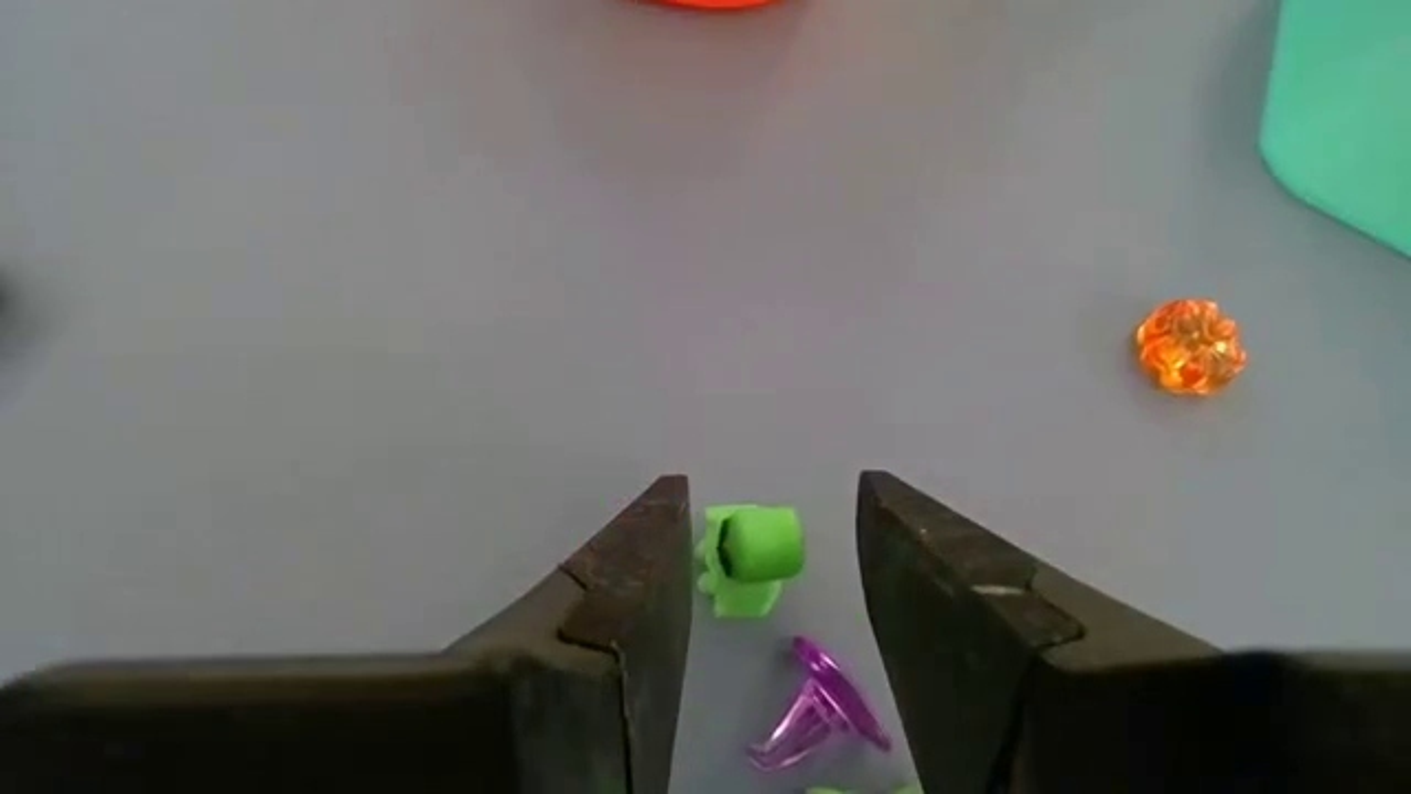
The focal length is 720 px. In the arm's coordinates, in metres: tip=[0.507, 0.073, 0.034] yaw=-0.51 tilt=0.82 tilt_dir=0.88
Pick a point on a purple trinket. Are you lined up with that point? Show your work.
Purple trinket: pixel (814, 704)
Going straight down, the gripper lands at: (727, 559)
Gap right in the image: about 0.015 m
Gap up in the image: about -0.025 m
Image right, in the arm's axes = (cos(yaw), sin(yaw)) = (cos(-0.51), sin(-0.51)) = (0.873, -0.488)
Image up, in the arm's axes = (-sin(yaw), cos(yaw)) = (0.488, 0.873)
Move = gap right * image right + gap up * image up = 0.015 * (0.873, -0.488) + (-0.025) * (0.488, 0.873) = (0.001, -0.029) m
Target = tip + move = (0.507, 0.073) + (0.001, -0.029) = (0.508, 0.044) m
Length of the move = sqrt(0.001^2 + (-0.029)^2) = 0.029 m
Lined up (within 0.02 m)? 0.029 >= 0.02, so no
